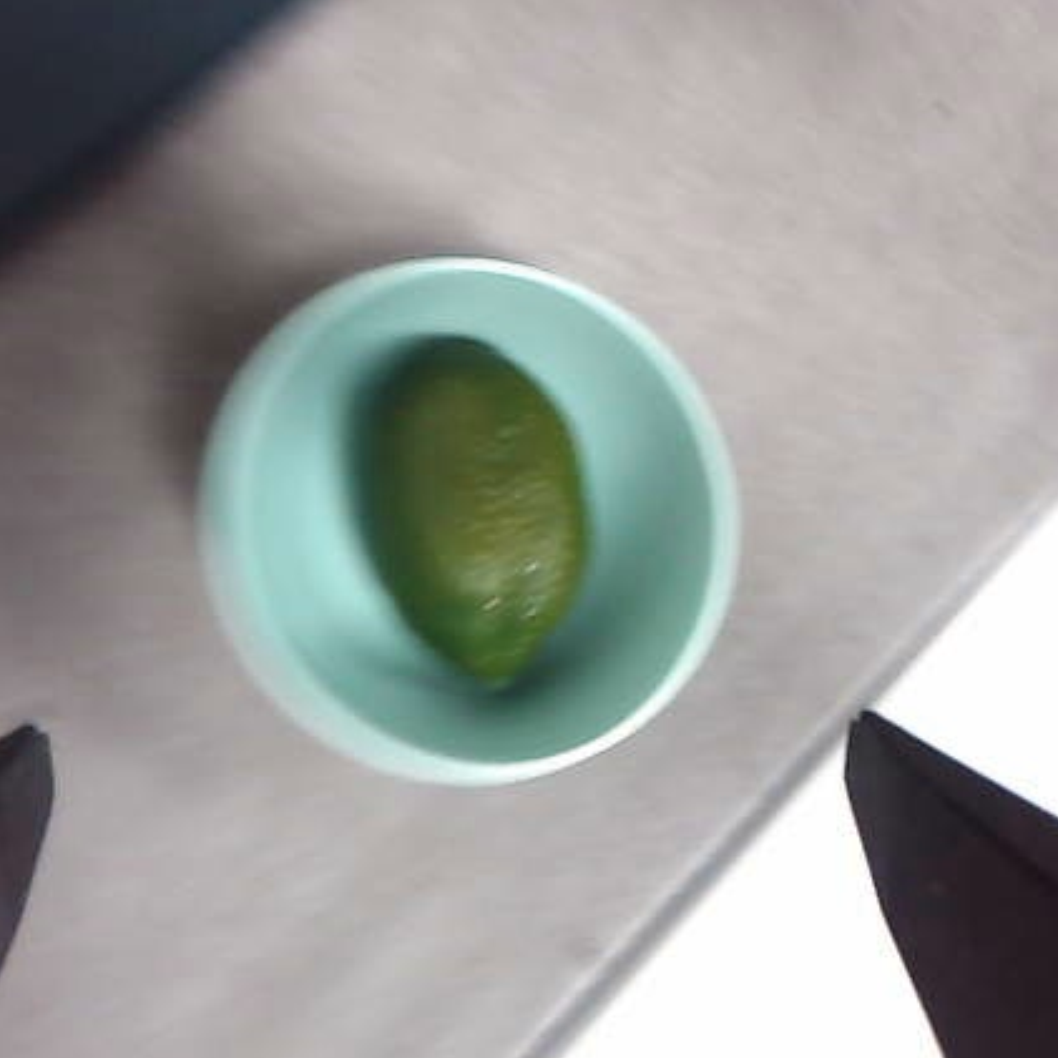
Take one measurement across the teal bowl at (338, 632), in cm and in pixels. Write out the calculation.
Actual size ≈ 12.5 cm
Edge pixels: (348, 279), (587, 758)
Size in the image = √((587 - 348)² + (758 - 279)²) = 535 px
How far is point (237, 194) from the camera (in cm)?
32.2
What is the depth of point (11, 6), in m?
0.313
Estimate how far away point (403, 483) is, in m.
0.282
